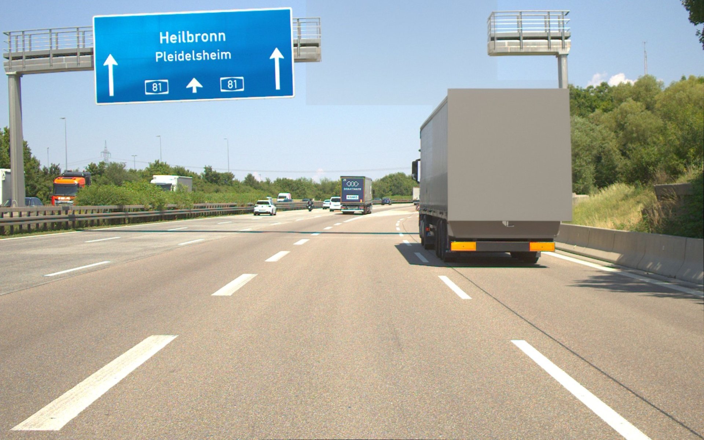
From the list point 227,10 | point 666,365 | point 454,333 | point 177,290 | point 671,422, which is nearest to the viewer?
point 671,422

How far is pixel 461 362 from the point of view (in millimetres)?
12013

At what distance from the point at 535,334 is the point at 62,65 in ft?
151

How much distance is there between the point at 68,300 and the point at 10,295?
5.15 feet

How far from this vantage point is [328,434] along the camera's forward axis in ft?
27.2

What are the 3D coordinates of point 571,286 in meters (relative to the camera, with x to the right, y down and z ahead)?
(4.01, 1.27, 22.74)

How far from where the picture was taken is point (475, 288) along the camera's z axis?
72.4ft

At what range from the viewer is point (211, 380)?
10731 mm

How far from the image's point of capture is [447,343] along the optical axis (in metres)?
13.7

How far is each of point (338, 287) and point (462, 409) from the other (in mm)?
12985

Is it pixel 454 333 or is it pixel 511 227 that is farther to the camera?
pixel 511 227

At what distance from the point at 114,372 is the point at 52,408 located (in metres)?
1.92

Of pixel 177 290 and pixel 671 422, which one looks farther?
pixel 177 290

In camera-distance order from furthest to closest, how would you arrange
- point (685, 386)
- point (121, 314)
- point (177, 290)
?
point (177, 290) → point (121, 314) → point (685, 386)

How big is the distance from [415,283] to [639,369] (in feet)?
38.6

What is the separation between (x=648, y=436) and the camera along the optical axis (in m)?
8.29

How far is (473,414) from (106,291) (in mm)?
12337

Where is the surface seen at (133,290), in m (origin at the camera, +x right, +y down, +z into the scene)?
(-3.56, 1.24, 20.69)

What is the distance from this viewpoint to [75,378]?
422 inches

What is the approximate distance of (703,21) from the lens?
1109 inches

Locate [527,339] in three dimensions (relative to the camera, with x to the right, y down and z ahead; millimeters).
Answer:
(1992, 1376, 14064)

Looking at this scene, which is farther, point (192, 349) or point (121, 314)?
point (121, 314)

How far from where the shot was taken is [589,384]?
10655 mm
